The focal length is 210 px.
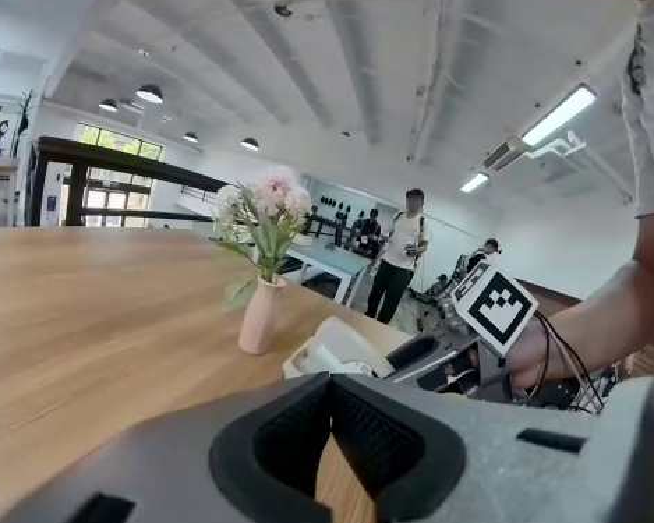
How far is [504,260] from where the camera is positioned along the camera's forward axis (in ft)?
12.93

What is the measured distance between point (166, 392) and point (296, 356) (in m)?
0.17

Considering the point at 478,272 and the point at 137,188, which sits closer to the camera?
the point at 478,272

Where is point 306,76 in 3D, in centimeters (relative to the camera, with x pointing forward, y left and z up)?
(357.4, 41.9, 387.1)

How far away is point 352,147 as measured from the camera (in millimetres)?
5531

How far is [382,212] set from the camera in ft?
18.69

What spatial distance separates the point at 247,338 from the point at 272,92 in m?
6.21

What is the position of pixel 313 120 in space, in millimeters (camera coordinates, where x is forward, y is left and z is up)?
(5595, 400, 4178)

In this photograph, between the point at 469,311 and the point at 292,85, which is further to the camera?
the point at 292,85

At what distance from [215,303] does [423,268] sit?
5.71 meters

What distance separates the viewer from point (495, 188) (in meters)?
4.22

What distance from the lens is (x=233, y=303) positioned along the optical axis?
0.978ft

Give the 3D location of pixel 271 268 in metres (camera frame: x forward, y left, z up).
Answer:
(0.332, 0.090, -0.011)

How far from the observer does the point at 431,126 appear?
3.38 m

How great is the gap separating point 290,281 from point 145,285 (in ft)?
1.49

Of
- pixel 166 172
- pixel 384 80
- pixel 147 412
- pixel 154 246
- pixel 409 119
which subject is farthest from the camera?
pixel 409 119

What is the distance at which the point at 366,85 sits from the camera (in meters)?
3.27

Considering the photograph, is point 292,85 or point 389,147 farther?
point 389,147

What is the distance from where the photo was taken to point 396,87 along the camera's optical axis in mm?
2986

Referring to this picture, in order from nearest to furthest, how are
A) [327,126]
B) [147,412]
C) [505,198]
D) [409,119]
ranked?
[147,412], [409,119], [505,198], [327,126]

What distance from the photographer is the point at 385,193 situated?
545.9 centimetres

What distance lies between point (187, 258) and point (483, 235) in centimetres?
633.0

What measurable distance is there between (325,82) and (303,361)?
513.4 centimetres
